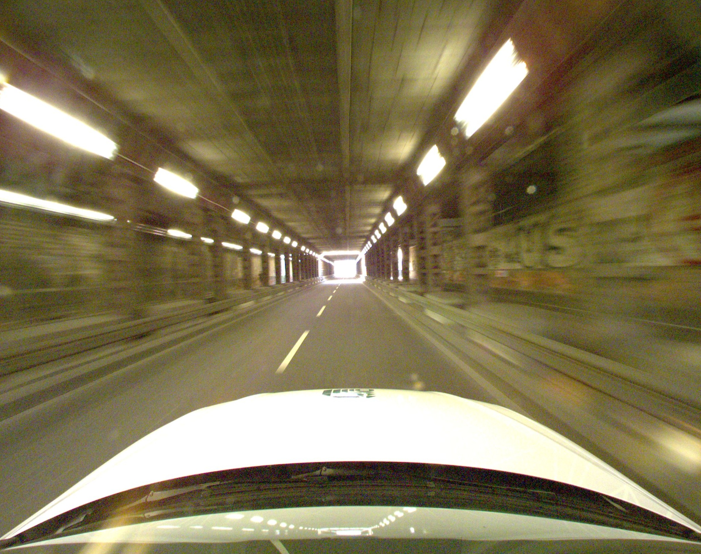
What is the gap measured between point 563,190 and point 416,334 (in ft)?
33.2

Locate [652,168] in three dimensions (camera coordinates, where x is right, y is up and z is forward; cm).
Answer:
(872, 309, 924)

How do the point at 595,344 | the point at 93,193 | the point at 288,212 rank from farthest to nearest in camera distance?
the point at 288,212, the point at 93,193, the point at 595,344

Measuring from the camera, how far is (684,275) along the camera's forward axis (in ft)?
27.7

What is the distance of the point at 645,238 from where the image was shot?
959cm

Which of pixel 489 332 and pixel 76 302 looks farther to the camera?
pixel 76 302

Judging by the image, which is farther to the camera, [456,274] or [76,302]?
[456,274]

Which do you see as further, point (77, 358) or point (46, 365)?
point (77, 358)

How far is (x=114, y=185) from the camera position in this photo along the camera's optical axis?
6.68 m

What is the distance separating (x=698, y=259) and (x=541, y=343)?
8.14m

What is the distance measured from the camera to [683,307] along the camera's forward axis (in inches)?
324

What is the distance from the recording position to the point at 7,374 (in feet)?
13.1

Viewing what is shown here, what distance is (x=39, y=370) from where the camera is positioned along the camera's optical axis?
14.5 feet

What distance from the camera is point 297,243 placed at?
93.6 ft

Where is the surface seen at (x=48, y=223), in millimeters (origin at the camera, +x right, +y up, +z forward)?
(-11293, 1980, 11552)

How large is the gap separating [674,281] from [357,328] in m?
8.65

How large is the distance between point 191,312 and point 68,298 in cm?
733

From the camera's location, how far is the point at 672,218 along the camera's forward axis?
345 inches

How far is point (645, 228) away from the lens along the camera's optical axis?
9.59m

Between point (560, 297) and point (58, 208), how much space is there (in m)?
18.8

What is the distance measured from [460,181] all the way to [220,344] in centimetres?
649

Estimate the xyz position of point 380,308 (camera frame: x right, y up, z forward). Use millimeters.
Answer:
(1183, -1242, 12691)

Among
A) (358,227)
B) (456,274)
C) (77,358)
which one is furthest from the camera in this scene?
(456,274)
